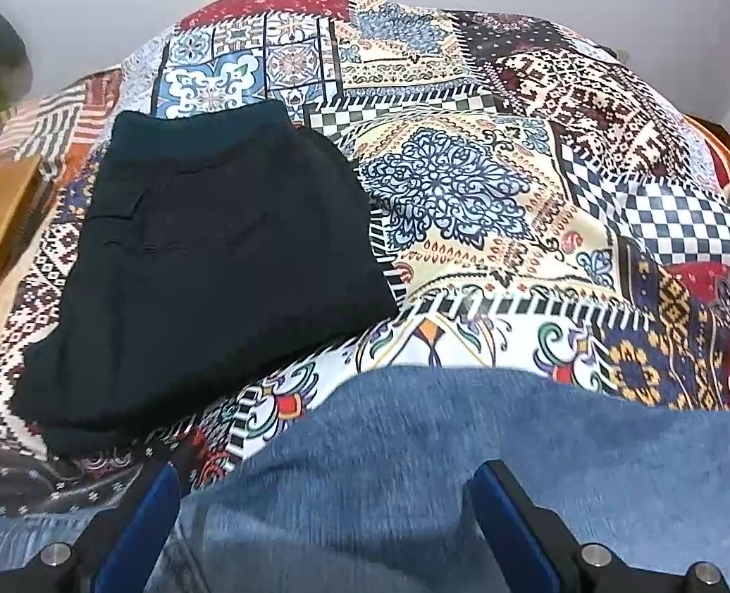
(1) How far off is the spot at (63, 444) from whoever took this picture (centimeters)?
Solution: 22.8 centimeters
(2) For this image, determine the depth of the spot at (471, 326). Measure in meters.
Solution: 0.202 meters
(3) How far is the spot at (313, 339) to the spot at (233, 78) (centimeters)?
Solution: 39.2 centimeters
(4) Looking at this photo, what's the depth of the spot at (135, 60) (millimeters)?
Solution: 496 millimeters
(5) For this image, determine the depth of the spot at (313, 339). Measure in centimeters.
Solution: 21.3 centimeters
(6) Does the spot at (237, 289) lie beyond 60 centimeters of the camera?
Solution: No
